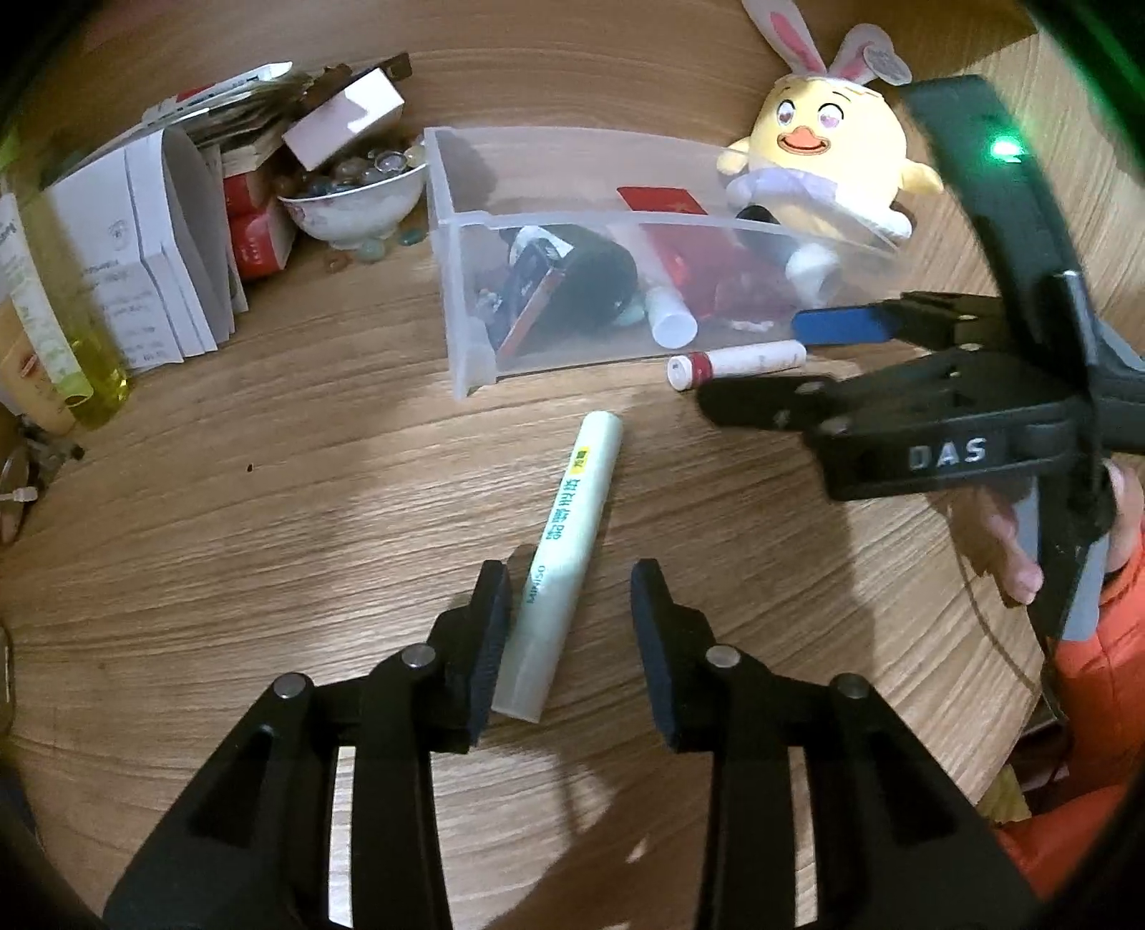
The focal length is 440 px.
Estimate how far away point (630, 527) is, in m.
0.15
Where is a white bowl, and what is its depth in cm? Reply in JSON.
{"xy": [359, 214], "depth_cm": 21.0}
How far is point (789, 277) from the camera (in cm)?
17.4
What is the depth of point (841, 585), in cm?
14.2
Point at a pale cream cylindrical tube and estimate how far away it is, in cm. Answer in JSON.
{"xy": [530, 657], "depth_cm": 10.9}
